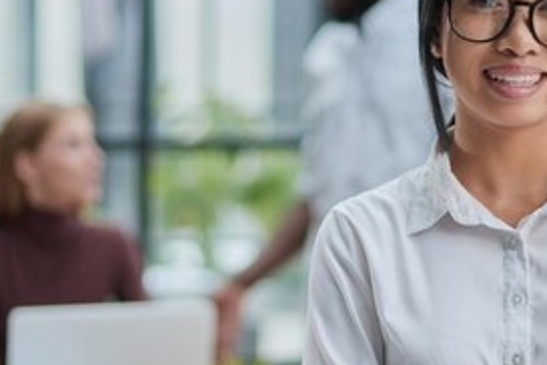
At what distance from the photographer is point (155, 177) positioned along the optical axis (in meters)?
4.90

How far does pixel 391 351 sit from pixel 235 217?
3196mm

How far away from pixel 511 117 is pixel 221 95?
3226 millimetres

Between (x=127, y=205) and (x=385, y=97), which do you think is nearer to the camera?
(x=385, y=97)

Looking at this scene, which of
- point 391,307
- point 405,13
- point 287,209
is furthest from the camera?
point 287,209

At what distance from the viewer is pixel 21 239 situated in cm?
385

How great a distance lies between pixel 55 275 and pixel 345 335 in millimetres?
2118

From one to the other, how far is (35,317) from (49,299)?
0.65 metres

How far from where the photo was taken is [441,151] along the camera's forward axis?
186 centimetres

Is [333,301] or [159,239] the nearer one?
[333,301]

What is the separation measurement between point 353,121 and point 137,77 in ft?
3.84

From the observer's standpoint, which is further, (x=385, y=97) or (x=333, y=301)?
(x=385, y=97)

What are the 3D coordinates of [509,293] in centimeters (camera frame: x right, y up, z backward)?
(23, -11, -176)

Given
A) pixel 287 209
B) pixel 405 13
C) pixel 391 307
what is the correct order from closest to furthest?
pixel 391 307
pixel 405 13
pixel 287 209

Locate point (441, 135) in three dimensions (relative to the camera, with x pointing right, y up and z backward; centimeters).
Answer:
(17, 5, -187)

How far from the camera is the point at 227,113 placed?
4.93 meters

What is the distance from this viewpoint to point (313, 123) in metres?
4.48

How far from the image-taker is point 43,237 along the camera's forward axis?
3.86m

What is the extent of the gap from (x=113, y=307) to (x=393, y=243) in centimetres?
152

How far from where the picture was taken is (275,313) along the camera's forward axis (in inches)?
195

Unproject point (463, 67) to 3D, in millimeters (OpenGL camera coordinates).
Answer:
(187, 113, -1777)

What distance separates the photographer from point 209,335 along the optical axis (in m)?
3.32

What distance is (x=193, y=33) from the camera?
4998 mm
